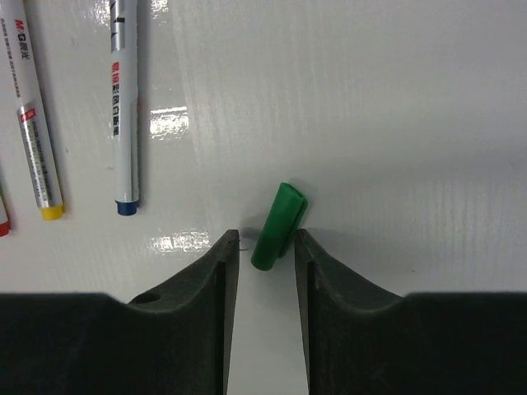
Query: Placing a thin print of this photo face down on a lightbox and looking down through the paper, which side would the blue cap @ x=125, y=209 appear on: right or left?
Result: right
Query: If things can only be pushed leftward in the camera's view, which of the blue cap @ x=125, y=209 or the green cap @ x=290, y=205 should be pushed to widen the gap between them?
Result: the blue cap
